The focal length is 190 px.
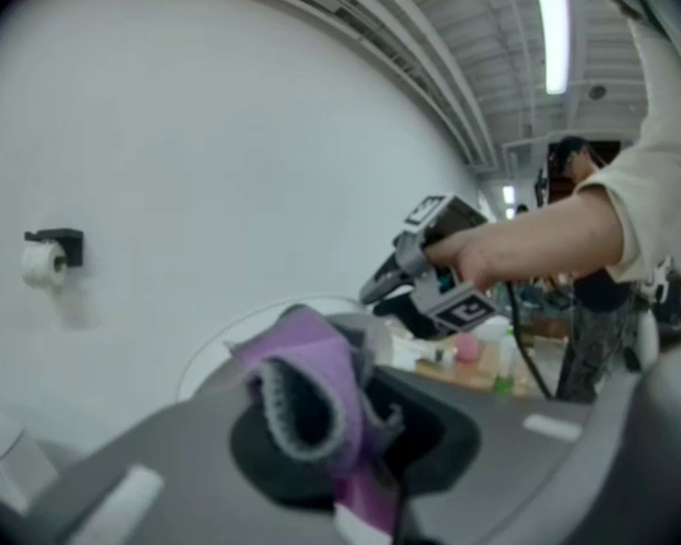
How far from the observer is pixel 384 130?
3.580ft

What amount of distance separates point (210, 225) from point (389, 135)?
125.0 centimetres

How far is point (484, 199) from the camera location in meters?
3.337

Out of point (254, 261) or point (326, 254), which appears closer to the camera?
point (254, 261)

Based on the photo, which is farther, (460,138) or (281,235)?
(460,138)

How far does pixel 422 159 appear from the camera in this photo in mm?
1447

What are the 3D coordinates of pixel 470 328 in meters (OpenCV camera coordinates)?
(0.140, 0.060, 0.176)

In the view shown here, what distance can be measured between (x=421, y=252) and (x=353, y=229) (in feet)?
2.581

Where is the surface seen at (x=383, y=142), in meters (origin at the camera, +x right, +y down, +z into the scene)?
(0.276, -0.856, 1.085)

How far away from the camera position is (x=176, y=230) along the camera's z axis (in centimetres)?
47.4

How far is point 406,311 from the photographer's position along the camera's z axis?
9.42 inches

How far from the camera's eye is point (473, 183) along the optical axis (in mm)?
2719

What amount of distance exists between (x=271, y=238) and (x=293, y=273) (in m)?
0.165

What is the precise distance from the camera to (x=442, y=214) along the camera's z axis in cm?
18.6

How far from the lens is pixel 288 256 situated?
73.1 cm

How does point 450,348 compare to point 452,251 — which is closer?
point 452,251

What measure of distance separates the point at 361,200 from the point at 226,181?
65.8cm
